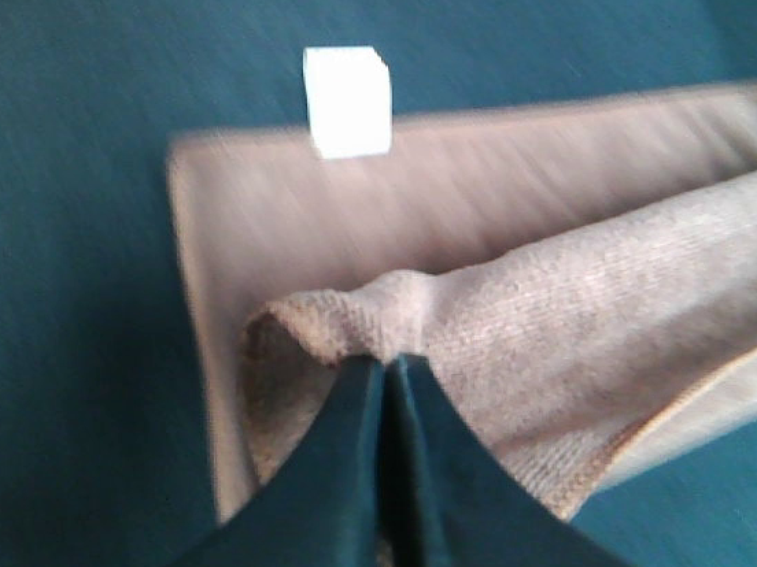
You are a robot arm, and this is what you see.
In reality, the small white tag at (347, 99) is 3.4 cm wide.
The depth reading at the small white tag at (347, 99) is 25.9 cm.
